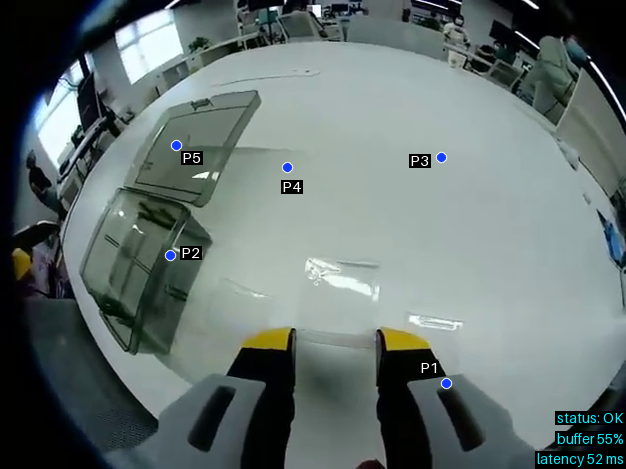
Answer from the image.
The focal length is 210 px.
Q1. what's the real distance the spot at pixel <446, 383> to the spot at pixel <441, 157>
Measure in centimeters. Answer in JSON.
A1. {"answer_cm": 23.1}

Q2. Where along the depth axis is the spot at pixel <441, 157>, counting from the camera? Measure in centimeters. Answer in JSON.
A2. {"answer_cm": 20.2}

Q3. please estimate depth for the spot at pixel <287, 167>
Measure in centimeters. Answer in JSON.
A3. {"answer_cm": 19.4}

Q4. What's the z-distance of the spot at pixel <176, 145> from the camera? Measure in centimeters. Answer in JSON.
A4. {"answer_cm": 15.6}

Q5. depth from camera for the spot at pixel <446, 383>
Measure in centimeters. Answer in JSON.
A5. {"answer_cm": 4.6}

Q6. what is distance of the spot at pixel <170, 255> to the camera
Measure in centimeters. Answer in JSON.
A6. {"answer_cm": 10.7}

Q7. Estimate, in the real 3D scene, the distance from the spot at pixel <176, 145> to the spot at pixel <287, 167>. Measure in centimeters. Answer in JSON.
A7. {"answer_cm": 12.9}

